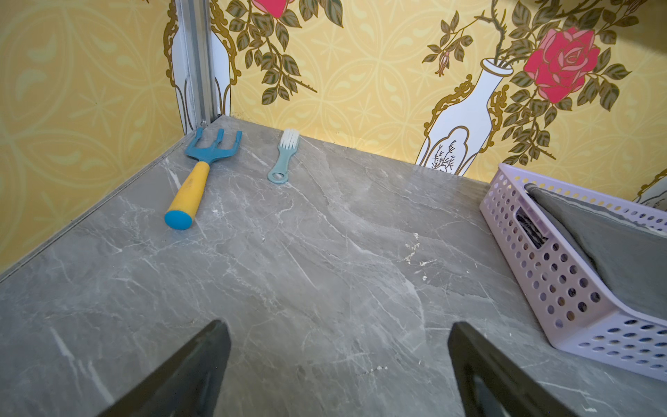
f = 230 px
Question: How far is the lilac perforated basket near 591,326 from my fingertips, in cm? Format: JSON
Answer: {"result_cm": 26.2}

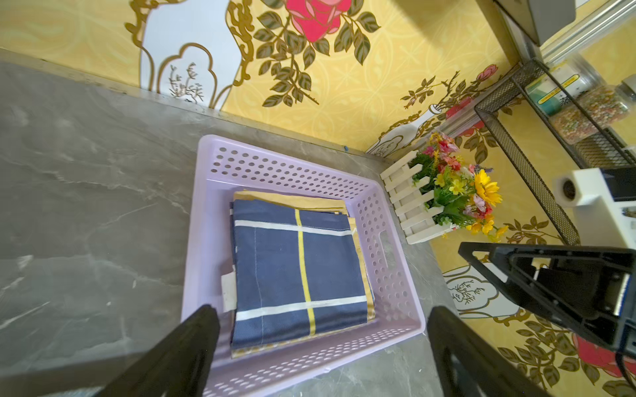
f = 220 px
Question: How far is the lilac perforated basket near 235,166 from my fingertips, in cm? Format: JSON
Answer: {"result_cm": 28.0}

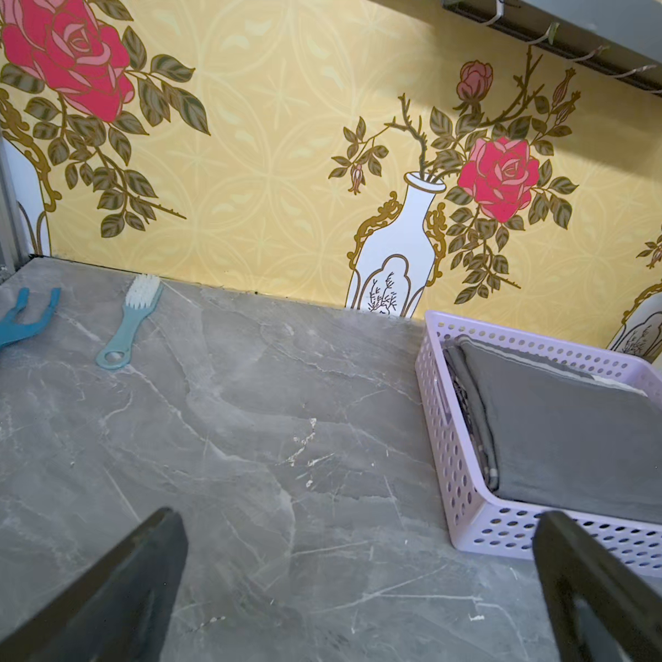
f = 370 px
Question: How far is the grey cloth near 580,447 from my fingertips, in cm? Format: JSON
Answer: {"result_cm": 35.5}

